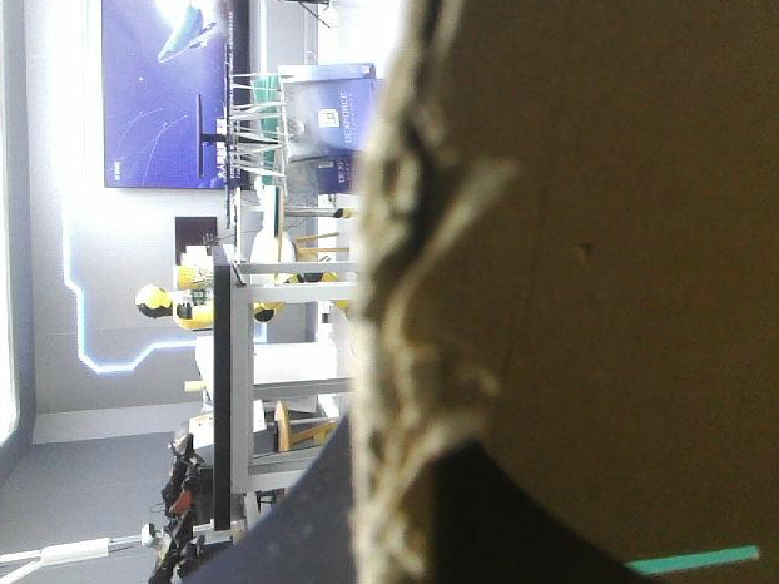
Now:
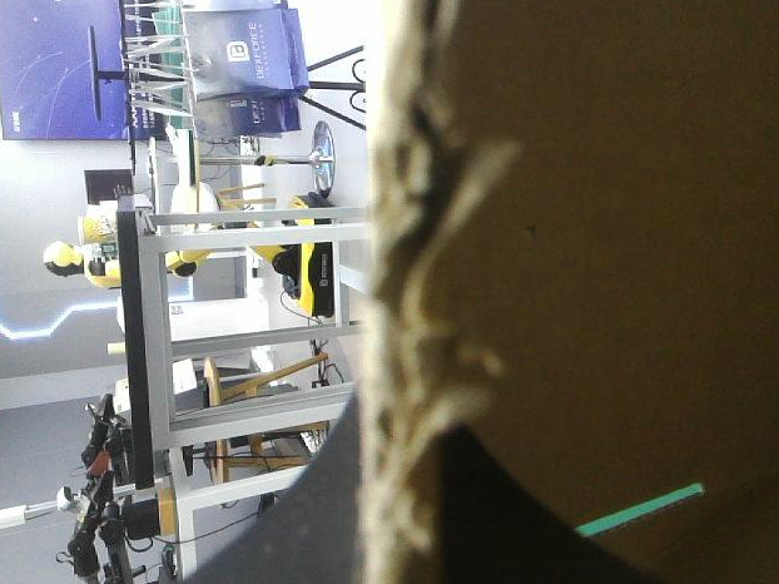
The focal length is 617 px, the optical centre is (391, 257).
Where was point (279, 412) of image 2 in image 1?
hidden
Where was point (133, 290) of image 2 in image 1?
[223, 337]
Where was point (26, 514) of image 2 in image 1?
[110, 547]
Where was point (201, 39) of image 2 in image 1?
[296, 107]
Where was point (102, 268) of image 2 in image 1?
[189, 312]
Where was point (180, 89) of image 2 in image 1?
[273, 151]
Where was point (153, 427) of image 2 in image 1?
[233, 470]
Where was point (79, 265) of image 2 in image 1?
[168, 307]
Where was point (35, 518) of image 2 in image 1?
[118, 551]
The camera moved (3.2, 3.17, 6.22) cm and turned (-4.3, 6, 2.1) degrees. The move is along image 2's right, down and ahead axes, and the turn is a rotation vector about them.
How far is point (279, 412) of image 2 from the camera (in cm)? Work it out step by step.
Same point in image 1: hidden, so can't triangulate
Estimated depth ~ 198.6 cm
